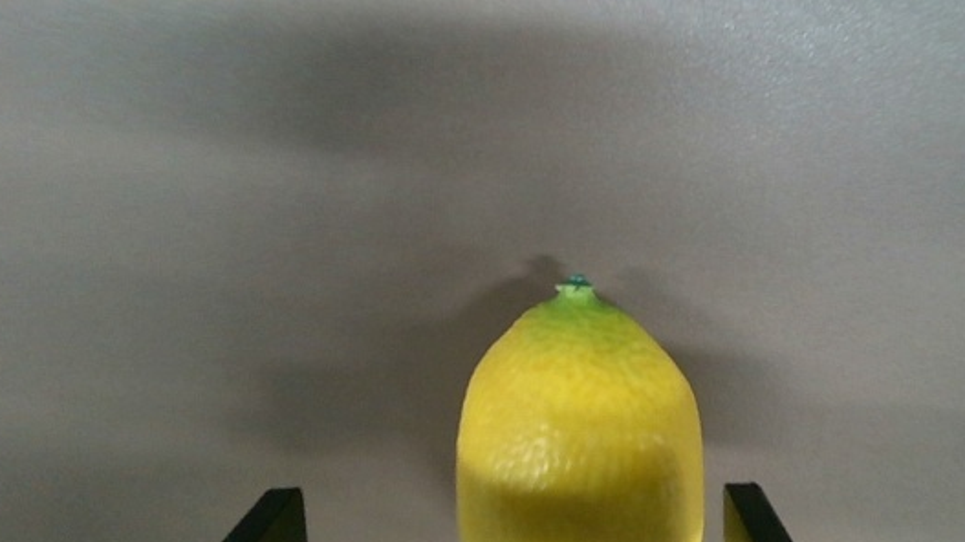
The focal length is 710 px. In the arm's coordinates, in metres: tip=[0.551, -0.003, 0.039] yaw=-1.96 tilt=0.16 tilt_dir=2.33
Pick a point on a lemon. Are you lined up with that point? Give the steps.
Lemon: pixel (577, 475)
Going straight down, the gripper lands at: (516, 493)
Offset right in the image ~ 0.015 m
Offset up in the image ~ 0.016 m
Image right, in the arm's axes = (cos(yaw), sin(yaw)) = (cos(-1.96), sin(-1.96)) = (-0.379, -0.925)
Image up, in the arm's axes = (-sin(yaw), cos(yaw)) = (0.925, -0.379)
Move = offset right * image right + offset up * image up = 0.015 * (-0.379, -0.925) + 0.016 * (0.925, -0.379) = (0.009, -0.020) m
Target = tip + move = (0.551, -0.003) + (0.009, -0.020) = (0.560, -0.023) m
Length of the move = sqrt(0.009**2 + (-0.020)**2) = 0.022 m
Lined up (within 0.02 m)? 0.022 >= 0.02, so no
